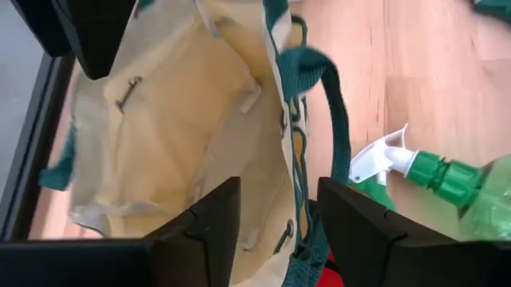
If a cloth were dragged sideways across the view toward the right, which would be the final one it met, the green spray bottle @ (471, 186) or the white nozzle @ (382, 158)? The green spray bottle
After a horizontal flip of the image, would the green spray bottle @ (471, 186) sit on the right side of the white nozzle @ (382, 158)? No
